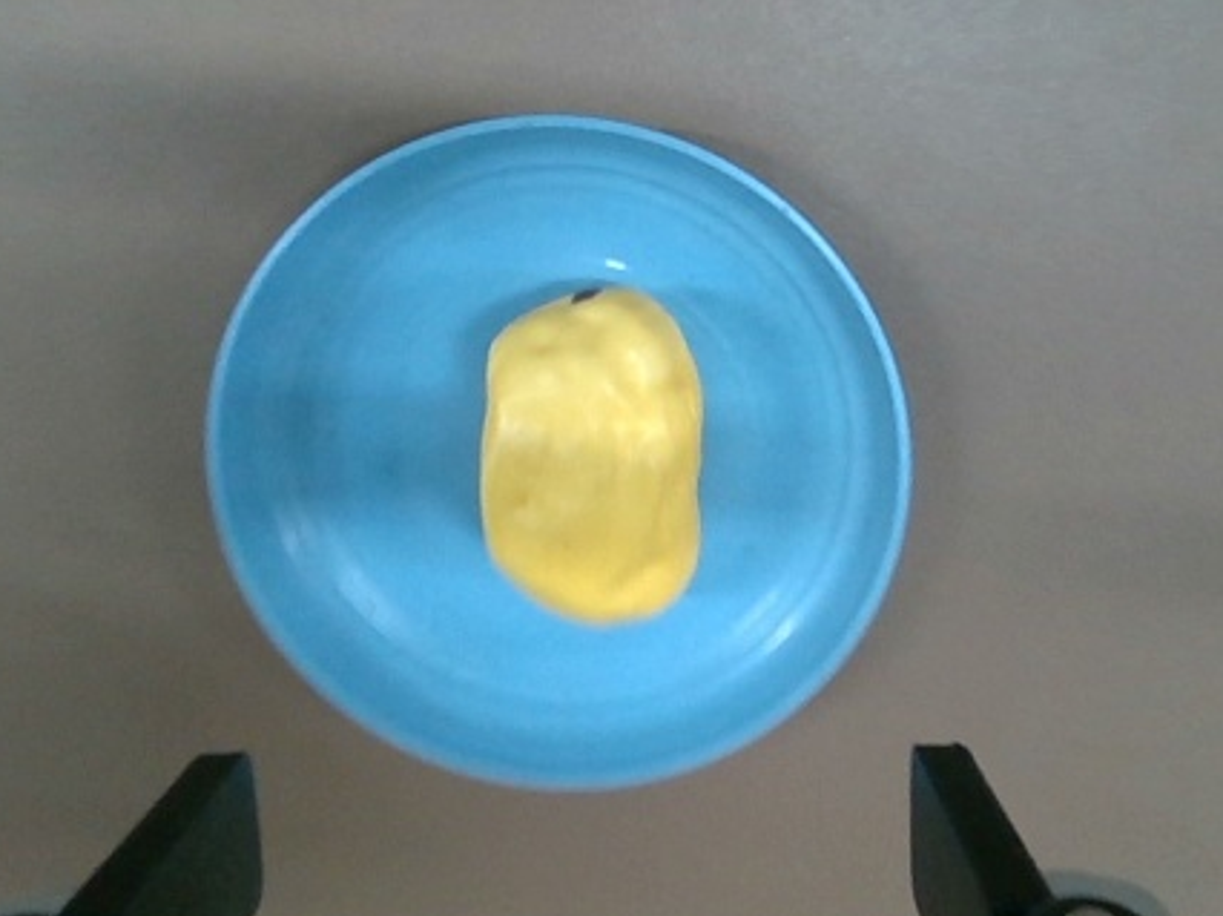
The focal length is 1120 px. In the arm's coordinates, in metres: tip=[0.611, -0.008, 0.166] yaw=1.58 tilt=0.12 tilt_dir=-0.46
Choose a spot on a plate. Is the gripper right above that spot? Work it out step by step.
Plate: pixel (348, 389)
Spot straight below the gripper: (638, 493)
Error right in the picture ≈ -0.087 m
Error up in the picture ≈ 0.018 m
Picture right, in the arm's axes = (cos(yaw), sin(yaw)) = (cos(1.58), sin(1.58)) = (-0.009, 1.000)
Picture up, in the arm's axes = (-sin(yaw), cos(yaw)) = (-1.000, -0.009)
Move = error right × picture right + error up × picture up = -0.087 × (-0.009, 1.000) + 0.018 × (-1.000, -0.009) = (-0.017, -0.087) m
Goal = tip + move = (0.611, -0.008) + (-0.017, -0.087) = (0.594, -0.095) m
Distance to move = √((-0.017)² + (-0.087)²) = 0.089 m
Lined up (within 0.02 m)? 0.089 ≥ 0.02, so no
